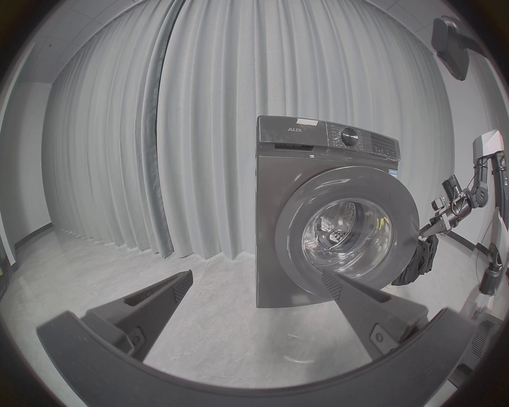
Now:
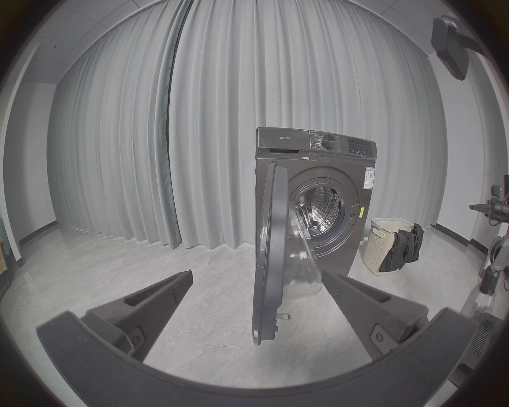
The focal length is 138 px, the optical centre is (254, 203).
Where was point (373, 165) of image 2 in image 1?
[396, 168]
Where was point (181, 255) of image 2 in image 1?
[173, 265]
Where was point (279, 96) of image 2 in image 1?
[283, 87]
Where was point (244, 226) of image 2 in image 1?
[243, 234]
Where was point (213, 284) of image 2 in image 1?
[208, 303]
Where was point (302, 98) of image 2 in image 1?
[308, 90]
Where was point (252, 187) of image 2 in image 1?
[252, 190]
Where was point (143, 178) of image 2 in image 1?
[131, 180]
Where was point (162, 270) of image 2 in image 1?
[151, 283]
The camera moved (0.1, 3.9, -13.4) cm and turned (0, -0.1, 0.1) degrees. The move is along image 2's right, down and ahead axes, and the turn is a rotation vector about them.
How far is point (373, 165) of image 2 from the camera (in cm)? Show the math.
Same point in image 1: (396, 168)
Lens distortion: too large to triangulate
Depth ~ 53.4 cm
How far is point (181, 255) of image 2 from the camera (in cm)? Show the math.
Same point in image 1: (173, 265)
Lens distortion: too large to triangulate
Depth ~ 103.2 cm
